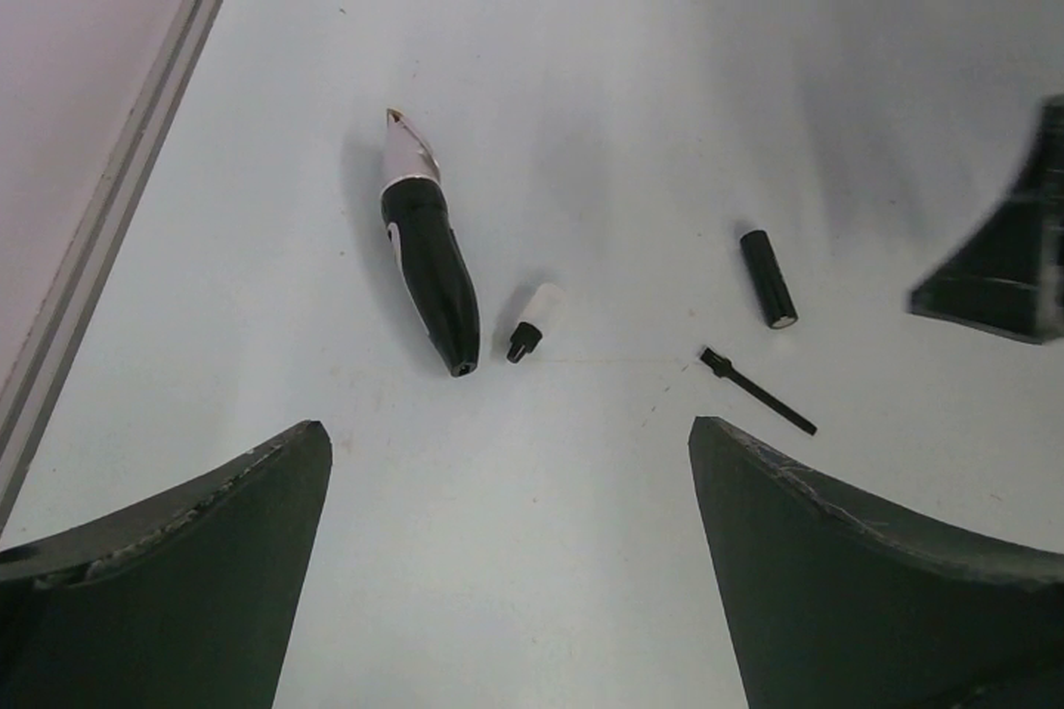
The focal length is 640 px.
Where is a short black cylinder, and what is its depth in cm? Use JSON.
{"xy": [755, 242], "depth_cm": 41.7}
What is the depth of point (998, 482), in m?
0.37
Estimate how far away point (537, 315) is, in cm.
38.5
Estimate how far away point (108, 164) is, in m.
0.48
